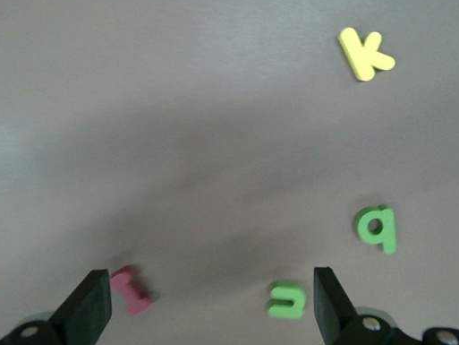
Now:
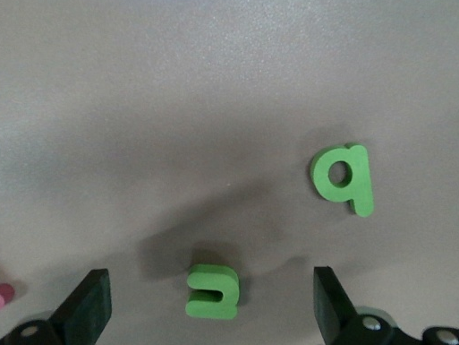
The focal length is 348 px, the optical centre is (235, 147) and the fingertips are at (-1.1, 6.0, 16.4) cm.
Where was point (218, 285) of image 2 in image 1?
[292, 296]
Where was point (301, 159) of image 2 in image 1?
[349, 214]
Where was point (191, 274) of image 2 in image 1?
[274, 289]
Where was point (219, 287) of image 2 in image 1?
[292, 297]
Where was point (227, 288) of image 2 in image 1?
[297, 298]
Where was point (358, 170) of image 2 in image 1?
[386, 224]
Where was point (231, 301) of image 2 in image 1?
[299, 306]
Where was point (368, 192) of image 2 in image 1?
[392, 238]
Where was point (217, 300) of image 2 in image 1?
[290, 306]
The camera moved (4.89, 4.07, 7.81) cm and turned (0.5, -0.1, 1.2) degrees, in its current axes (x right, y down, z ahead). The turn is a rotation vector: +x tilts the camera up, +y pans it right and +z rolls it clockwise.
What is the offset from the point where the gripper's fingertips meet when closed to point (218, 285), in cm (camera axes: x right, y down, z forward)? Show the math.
Match in image 1: (292, 296)
Lens distortion: small
With the camera's turn undone = (292, 296) rotated by (-0.5, 0.1, -1.2) degrees = (296, 298)
Parallax in x = 296 - 218 = 78 px
Pixels from centre = 296 - 235 = 61 px
Depth = (focal length * move right - pixels from centre * move ahead) / parallax = (348 * 4.89 - 61 * 7.81) / 78 = (1701.72 - 476.41) / 78 = 1225.31 / 78 = 15.7 cm
Right of the camera = (x - centre x) * depth / focal length = (218 - 235) * 15.7 / 348 = -0.8 cm
Down from the camera = (y - centre y) * depth / focal length = (285 - 147) * 15.7 / 348 = 6.2 cm
From the fingertips = (right, down, depth) - fingertips = (-0.8, 6.2, 15.7) - (-1.1, 6.0, 16.4) = (0.3, 0.2, -0.7) cm
Between the fingers? yes
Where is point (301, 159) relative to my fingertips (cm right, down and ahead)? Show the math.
Match in image 1: (349, 214)
Lens distortion: small
With the camera's turn undone = (349, 214) rotated by (-0.5, 0.1, -1.2) degrees = (351, 215)
Parallax in y = 215 - 159 = 56 px
Pixels from centre = 215 - 147 = 68 px
Depth = (focal length * move down - pixels from centre * move ahead) / parallax = (348 * 4.07 - 68 * 7.81) / 56 = (1416.36 - 531.08) / 56 = 885.28 / 56 = 15.8 cm
Right of the camera = (x - centre x) * depth / focal length = (301 - 235) * 15.8 / 348 = 3.0 cm
Down from the camera = (y - centre y) * depth / focal length = (159 - 147) * 15.8 / 348 = 0.5 cm
From the fingertips = (right, down, depth) - fingertips = (3.0, 0.5, 15.8) - (-1.1, 6.0, 16.4) = (4.1, -5.5, -0.6) cm
Between the fingers? no
